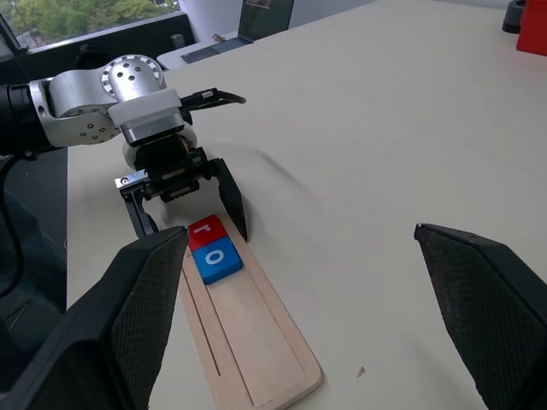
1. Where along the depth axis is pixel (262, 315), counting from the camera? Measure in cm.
Approximately 22.6 cm
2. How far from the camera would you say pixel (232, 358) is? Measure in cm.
Approximately 20.8 cm
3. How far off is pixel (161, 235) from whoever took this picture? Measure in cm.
Approximately 8.7 cm
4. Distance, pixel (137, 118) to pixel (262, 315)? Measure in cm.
Approximately 15.8 cm
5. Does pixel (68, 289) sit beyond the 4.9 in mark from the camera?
Yes
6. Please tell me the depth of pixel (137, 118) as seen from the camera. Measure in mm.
Approximately 227 mm
